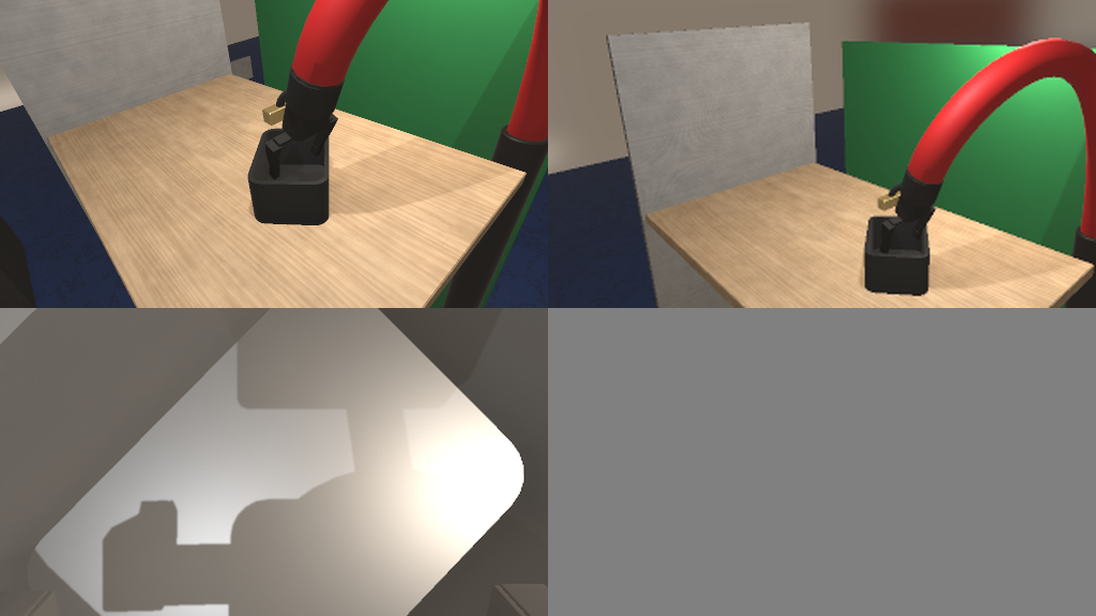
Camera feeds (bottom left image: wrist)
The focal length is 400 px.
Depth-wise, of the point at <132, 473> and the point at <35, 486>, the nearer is the point at <35, 486>.
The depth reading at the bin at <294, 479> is 6 in.
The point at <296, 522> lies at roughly 6 in from the camera.
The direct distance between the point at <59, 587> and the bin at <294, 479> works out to 4 in.
